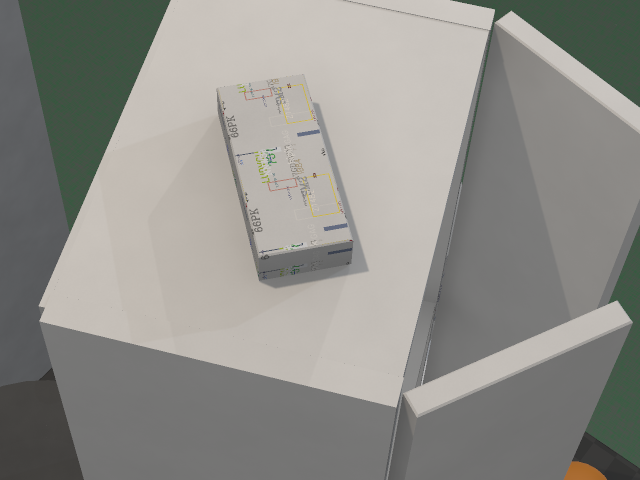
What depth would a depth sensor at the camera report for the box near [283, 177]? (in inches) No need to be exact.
Around 26 inches

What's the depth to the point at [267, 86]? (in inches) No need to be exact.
Around 28 inches

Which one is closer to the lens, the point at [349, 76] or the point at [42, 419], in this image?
The point at [349, 76]

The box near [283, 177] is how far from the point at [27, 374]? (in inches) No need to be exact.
Around 56 inches

